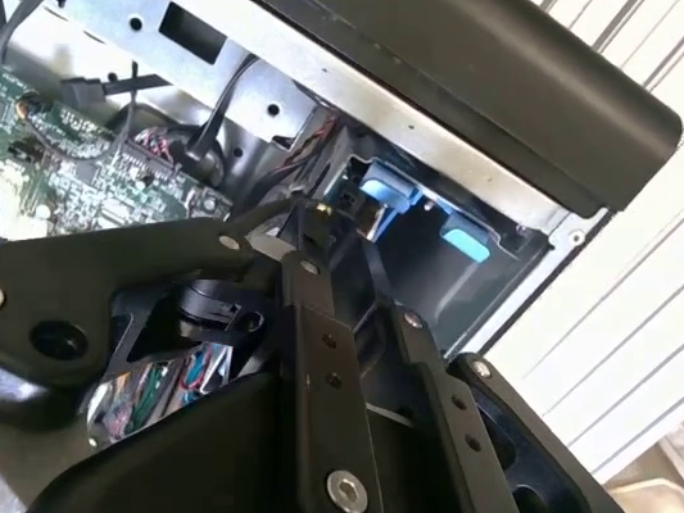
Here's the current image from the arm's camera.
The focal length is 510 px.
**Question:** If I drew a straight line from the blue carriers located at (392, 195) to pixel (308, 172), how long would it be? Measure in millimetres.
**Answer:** I'd say 56 millimetres.

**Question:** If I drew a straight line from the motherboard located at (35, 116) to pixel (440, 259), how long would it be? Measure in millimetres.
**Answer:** I'd say 238 millimetres.

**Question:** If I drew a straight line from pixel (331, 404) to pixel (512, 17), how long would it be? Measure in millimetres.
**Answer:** I'd say 111 millimetres.

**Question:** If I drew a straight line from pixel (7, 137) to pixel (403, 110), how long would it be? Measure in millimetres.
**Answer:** I'd say 258 millimetres.

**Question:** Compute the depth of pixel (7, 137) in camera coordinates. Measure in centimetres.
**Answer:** 28.4 centimetres, roughly.

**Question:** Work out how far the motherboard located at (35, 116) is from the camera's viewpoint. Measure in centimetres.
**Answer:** About 27.9 centimetres.

